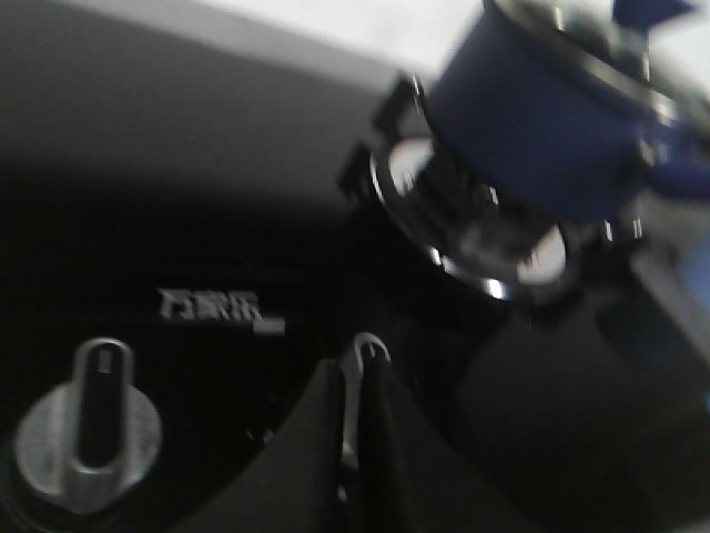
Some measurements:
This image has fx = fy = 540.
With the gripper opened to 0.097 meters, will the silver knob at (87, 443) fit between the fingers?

yep

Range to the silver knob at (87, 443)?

It's roughly 0.152 meters from the lens.

